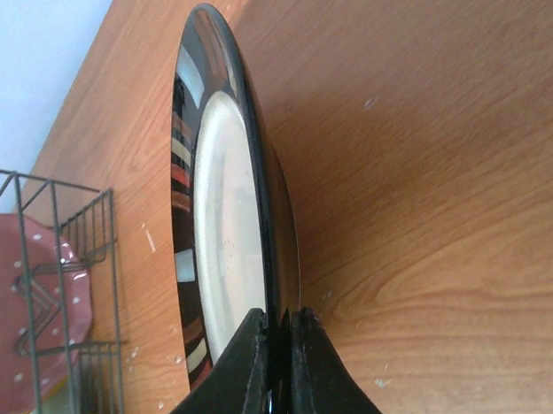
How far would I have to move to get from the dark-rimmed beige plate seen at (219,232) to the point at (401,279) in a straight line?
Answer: 4.1 inches.
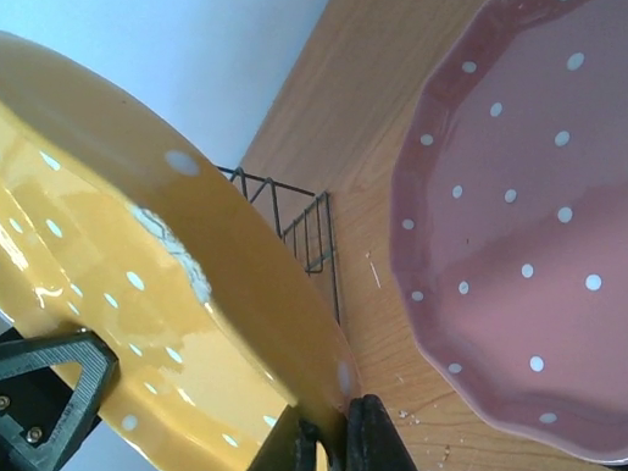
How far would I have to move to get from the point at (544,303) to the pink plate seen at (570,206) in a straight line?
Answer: 1.6 inches.
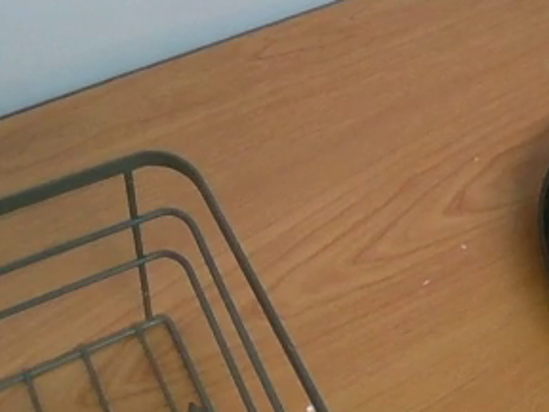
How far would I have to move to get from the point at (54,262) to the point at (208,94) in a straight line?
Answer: 6.0 inches.
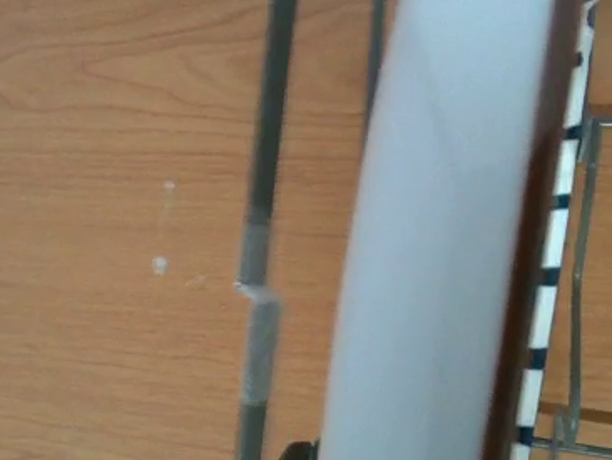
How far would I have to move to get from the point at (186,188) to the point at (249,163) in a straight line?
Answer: 1.3 inches.
